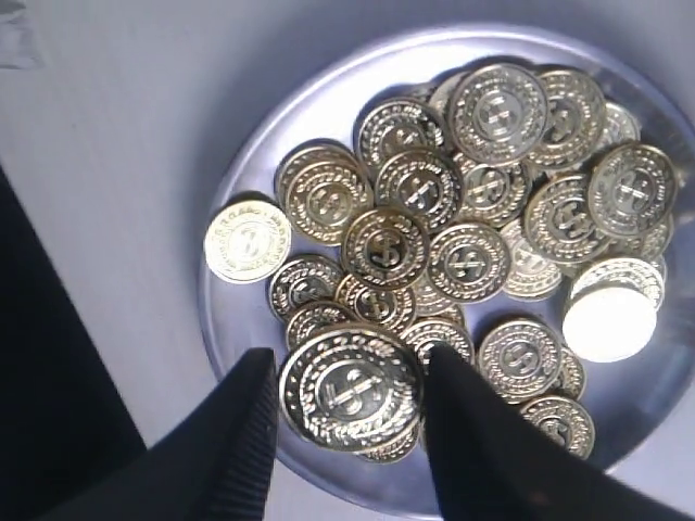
Rotating the picture 90 degrees counterclockwise, which would sit farther right, the stray coin at column 247, row 238 or the single gold coin at column 350, row 395?
A: the single gold coin B: the stray coin

A

If the items were listed from top to bottom as they appear in the image, would the stray coin at column 247, row 238 come after the single gold coin at column 350, row 395?
A: yes B: no

B

